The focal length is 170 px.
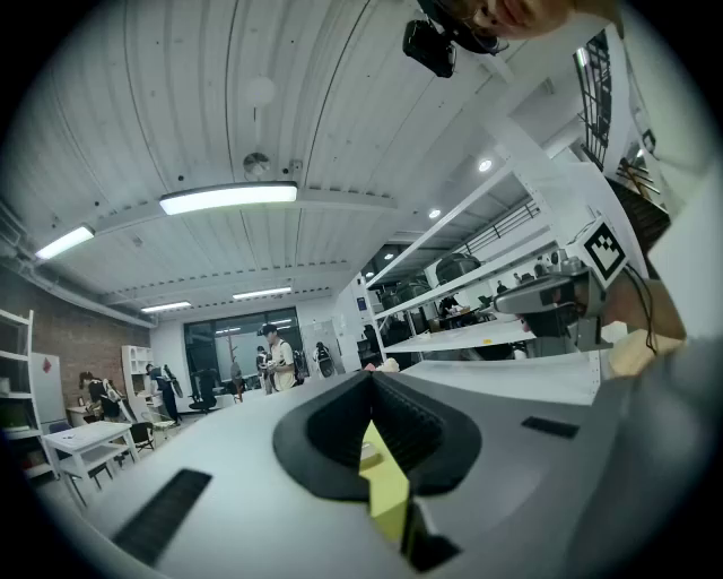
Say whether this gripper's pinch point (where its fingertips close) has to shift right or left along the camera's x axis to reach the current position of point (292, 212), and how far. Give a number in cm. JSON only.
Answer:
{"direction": "left", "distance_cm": 94.8}

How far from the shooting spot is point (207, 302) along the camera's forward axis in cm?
365.4

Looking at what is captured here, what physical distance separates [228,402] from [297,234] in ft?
15.678

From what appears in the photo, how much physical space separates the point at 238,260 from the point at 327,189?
2018 mm

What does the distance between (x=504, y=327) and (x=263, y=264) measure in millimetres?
3576

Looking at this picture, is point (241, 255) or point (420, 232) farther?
point (420, 232)

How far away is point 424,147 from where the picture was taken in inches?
59.90

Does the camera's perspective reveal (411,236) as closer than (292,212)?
No

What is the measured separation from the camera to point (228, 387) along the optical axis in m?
3.638

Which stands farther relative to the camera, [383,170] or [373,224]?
[373,224]

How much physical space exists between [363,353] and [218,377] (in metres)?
4.365

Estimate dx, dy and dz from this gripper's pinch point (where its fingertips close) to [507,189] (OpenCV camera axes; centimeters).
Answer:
(97.0, -73.9, 75.9)

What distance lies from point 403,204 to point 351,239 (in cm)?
122.0

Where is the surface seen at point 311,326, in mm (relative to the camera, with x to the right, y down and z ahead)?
(-1528, 1053, 4675)

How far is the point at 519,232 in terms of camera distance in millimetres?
4972

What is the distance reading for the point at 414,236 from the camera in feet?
26.024

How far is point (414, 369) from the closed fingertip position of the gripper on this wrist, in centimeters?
227.7

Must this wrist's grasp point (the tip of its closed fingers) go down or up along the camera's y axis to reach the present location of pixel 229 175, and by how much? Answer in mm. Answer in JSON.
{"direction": "up", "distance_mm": 1140}

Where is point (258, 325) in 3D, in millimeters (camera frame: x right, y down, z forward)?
(-3238, 1089, 4638)

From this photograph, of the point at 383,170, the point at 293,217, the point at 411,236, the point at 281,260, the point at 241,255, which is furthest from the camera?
the point at 411,236

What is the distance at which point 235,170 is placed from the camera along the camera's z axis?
1178 mm

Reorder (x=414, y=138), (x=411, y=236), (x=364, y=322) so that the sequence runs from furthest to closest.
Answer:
(x=411, y=236), (x=364, y=322), (x=414, y=138)

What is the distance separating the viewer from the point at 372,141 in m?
1.373

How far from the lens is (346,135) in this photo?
4.088ft

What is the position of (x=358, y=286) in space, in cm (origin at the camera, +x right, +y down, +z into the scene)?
(-22.6, -9.2, 604.9)

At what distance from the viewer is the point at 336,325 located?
199.11 inches

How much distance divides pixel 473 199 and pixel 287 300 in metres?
5.266
